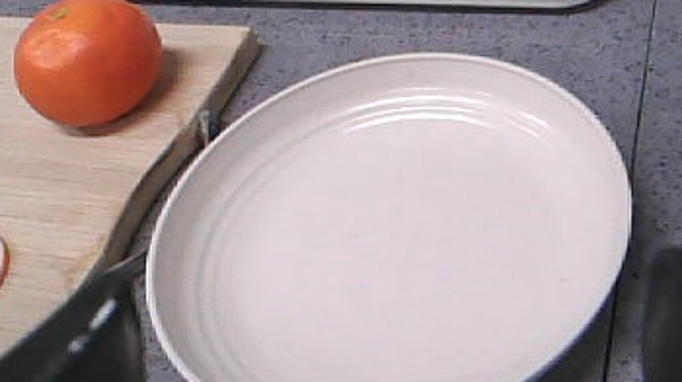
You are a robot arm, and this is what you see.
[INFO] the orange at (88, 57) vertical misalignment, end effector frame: down: 3 in
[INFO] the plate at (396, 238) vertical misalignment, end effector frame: down: 5 in
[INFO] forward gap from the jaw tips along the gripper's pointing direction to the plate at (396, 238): 10 in
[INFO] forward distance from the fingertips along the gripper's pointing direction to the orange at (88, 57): 13 in
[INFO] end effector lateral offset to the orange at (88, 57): left: 6 in
